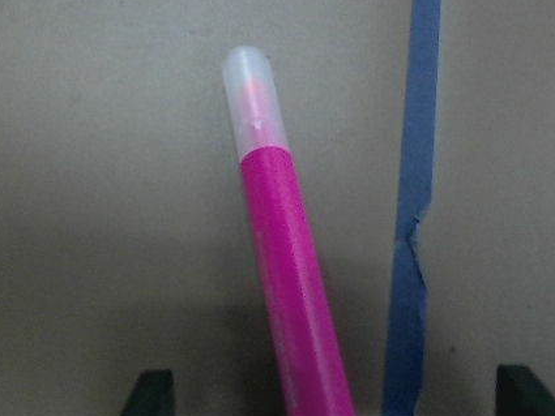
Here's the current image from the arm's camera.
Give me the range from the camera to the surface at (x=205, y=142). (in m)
That's 0.187 metres.
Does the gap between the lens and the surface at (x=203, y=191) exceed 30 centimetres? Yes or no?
No
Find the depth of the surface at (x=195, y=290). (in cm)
Close to 17.1 centimetres.
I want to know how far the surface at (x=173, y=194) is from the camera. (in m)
It's about 0.181 metres away.
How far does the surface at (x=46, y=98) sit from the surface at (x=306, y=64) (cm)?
Roughly 8.4 centimetres.
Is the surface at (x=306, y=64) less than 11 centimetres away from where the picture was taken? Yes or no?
No
